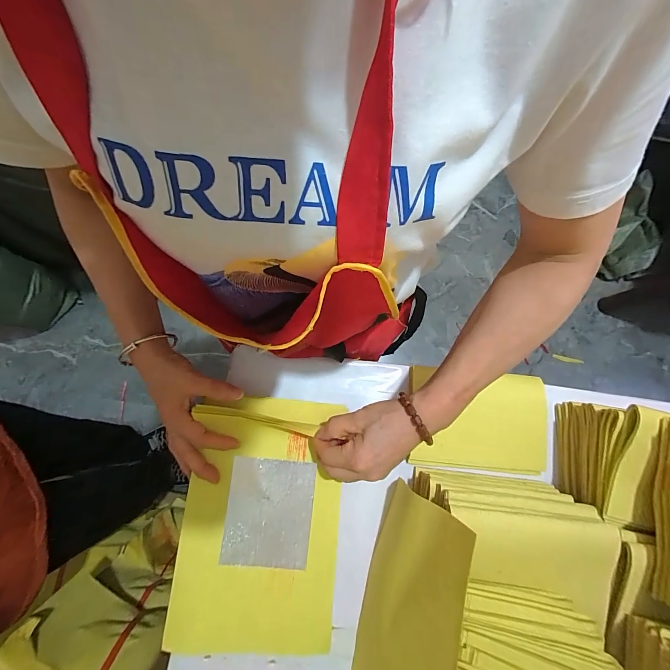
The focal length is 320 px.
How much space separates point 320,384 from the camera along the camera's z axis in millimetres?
413

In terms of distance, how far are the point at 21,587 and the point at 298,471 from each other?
526 millimetres

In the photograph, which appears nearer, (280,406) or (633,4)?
(633,4)

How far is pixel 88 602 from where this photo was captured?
1.835 ft

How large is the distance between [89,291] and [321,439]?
152.8cm

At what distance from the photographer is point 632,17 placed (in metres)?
0.14

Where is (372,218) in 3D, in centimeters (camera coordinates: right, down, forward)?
(1.9, -5.8, 15.8)

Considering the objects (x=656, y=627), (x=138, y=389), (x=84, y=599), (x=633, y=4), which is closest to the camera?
(x=633, y=4)

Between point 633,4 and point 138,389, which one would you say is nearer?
point 633,4

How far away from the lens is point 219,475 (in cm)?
34.2

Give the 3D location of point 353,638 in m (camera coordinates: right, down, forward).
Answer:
(0.021, 0.339, 0.365)

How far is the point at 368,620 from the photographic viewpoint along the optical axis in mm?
349

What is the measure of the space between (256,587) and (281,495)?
3.44 inches

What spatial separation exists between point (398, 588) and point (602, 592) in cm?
19.1

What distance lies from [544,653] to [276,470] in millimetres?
261

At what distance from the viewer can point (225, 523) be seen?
0.34 m

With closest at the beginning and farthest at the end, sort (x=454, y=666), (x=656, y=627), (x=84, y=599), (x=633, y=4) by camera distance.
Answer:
1. (x=633, y=4)
2. (x=454, y=666)
3. (x=656, y=627)
4. (x=84, y=599)

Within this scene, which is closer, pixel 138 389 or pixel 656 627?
pixel 656 627

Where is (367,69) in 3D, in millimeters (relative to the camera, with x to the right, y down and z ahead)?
(13, -109, 131)

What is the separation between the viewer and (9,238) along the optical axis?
3.512ft

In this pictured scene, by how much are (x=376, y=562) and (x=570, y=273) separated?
0.35 metres

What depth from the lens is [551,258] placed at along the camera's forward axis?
266 millimetres

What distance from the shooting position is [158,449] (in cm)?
116.3
